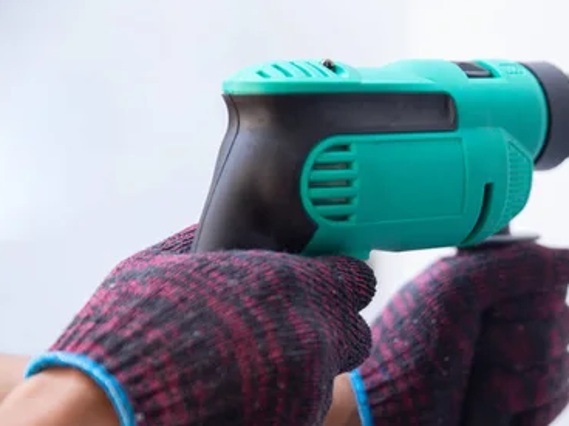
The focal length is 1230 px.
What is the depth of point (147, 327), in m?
0.546
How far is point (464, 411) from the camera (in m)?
0.832
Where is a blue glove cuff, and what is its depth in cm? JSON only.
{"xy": [122, 420], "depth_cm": 52.0}
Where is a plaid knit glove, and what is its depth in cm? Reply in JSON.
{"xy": [217, 368], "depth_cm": 54.4}
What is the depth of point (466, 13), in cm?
100.0
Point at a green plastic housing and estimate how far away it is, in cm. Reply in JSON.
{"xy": [416, 162], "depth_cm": 67.3}
